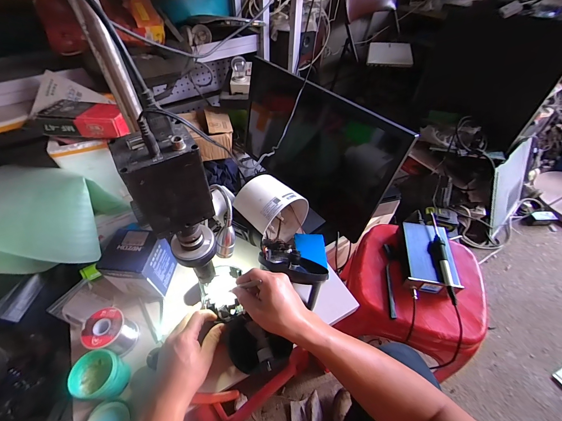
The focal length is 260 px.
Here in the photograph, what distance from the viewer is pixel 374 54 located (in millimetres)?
1743

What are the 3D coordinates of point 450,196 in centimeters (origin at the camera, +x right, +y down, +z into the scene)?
(65.7, -5.4, 102.0)

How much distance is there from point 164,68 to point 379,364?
1030mm

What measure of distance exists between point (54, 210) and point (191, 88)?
2.846 feet

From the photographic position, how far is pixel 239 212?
0.52 meters

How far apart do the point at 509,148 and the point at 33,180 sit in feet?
5.70

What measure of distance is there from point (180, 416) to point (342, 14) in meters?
1.87

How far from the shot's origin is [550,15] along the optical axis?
0.94 meters

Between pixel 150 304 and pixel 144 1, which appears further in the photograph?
pixel 144 1

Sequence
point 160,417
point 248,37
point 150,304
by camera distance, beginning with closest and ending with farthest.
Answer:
1. point 160,417
2. point 150,304
3. point 248,37

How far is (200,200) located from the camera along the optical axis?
0.26 metres

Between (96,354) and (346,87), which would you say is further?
(346,87)

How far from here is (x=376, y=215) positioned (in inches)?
33.80

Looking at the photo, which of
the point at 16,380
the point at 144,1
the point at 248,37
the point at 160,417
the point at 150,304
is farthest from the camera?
the point at 248,37

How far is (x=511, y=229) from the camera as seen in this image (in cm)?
113.8

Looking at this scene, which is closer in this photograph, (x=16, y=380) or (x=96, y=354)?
(x=96, y=354)

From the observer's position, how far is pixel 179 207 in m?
0.25

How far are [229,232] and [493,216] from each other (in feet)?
3.84

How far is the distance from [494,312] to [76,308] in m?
1.24

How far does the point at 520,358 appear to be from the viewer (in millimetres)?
841

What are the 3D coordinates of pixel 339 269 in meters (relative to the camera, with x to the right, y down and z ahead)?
(0.207, 0.208, 0.919)

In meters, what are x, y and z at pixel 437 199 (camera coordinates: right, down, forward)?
(0.603, -0.044, 1.015)

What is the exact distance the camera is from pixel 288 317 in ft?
1.20
